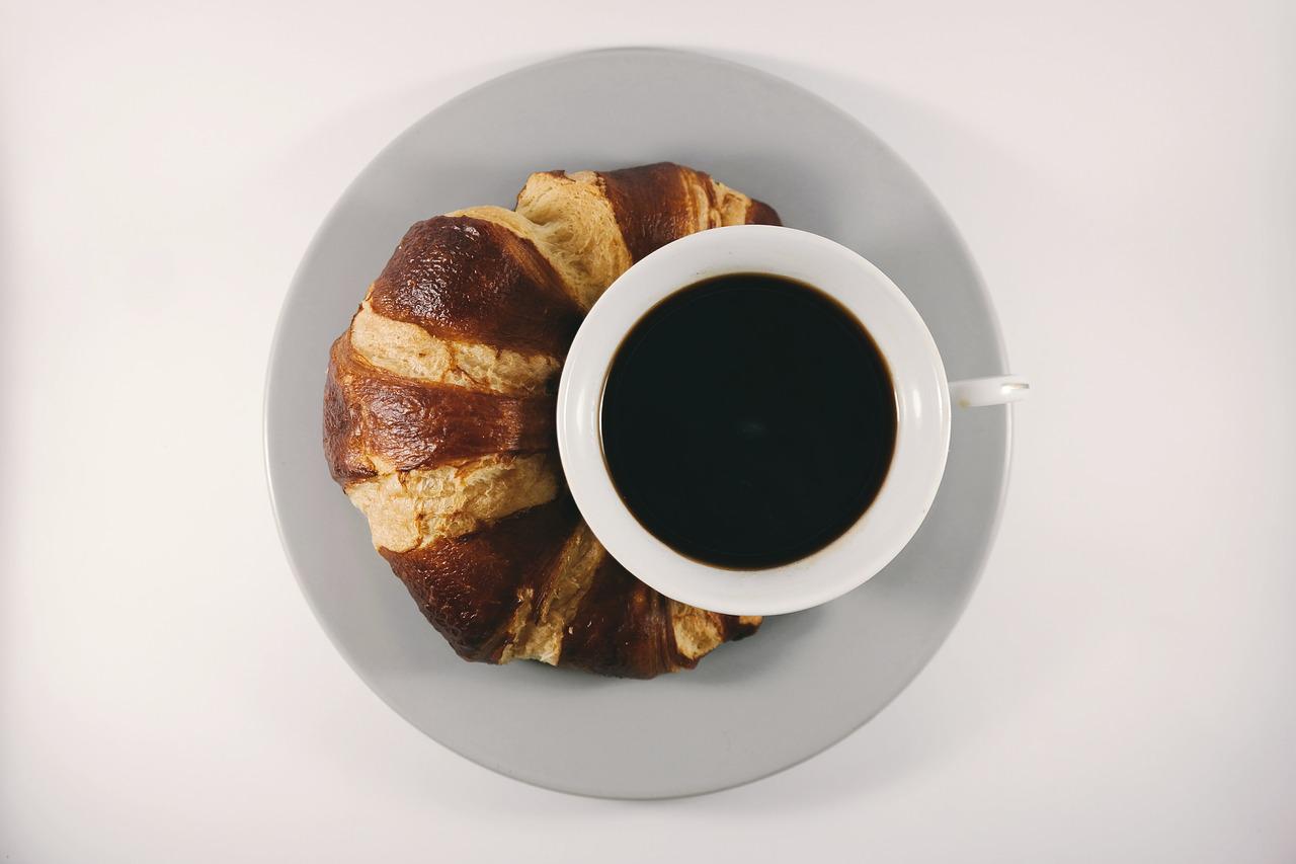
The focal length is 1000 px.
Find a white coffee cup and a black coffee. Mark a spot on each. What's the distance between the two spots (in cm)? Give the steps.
White coffee cup: at (903, 373), depth ≈ 24.8 cm
Black coffee: at (749, 421), depth ≈ 25.8 cm
Difference in the image plane ≈ 3.9 cm
Depth difference = 25.8 - 24.8 = 1.0 cm
Distance = sqrt(difference in the image plane^2 + depth difference^2) = sqrt(3.9^2 + 1.0^2) = 4.0 cm
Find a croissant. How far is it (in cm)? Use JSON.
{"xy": [495, 420], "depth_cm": 24.7}
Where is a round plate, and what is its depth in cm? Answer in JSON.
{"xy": [790, 651], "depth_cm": 29.5}
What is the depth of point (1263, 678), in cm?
34.8
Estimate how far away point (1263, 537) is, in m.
0.35
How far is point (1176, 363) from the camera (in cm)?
34.7
